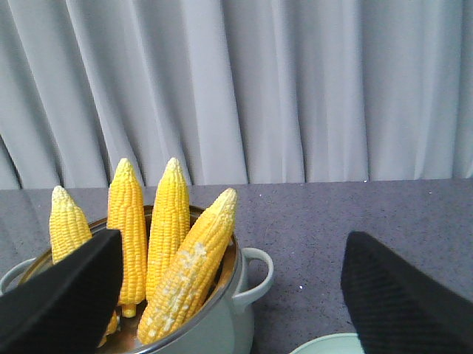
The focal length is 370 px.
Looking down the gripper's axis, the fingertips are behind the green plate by 20.1 cm.
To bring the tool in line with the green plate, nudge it right.
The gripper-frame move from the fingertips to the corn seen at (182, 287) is 4.8 cm to the left, 17.3 cm down and 20.1 cm forward.
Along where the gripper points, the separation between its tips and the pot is 16.0 cm.
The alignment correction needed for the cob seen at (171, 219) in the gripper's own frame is 7.0 cm to the left and 14.3 cm down.
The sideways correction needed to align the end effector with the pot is 1.0 cm to the left.
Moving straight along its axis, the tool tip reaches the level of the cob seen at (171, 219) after 28.8 cm.
